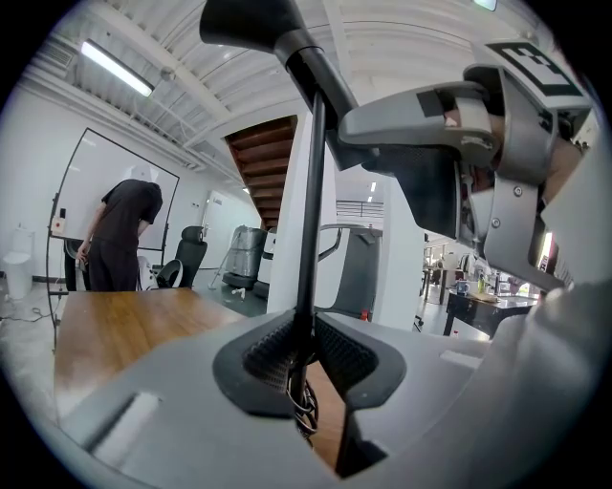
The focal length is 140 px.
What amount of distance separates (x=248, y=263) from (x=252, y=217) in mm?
2633

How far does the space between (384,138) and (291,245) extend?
1.248 m

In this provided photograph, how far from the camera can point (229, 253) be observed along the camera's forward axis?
2.521 m

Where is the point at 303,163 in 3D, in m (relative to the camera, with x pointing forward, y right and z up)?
(1.388, -0.017, 0.817)

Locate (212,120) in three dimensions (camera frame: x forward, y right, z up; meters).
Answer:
(1.648, -1.468, 1.937)

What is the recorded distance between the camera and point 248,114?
142.8 centimetres

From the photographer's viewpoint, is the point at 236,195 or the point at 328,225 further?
the point at 236,195

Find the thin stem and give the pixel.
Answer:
(309,221)

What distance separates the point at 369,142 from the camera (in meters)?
0.083

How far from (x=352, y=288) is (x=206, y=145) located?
335.8cm

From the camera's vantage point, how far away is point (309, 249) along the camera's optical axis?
0.098m

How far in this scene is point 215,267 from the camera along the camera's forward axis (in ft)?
12.143

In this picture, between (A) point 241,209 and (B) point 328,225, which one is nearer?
(B) point 328,225

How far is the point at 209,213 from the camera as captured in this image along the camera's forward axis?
3.378 meters

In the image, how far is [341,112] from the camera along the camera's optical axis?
0.100m

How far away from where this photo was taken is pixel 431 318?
1.717 meters

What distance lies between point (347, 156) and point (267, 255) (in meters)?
2.095

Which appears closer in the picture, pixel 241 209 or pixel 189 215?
pixel 189 215
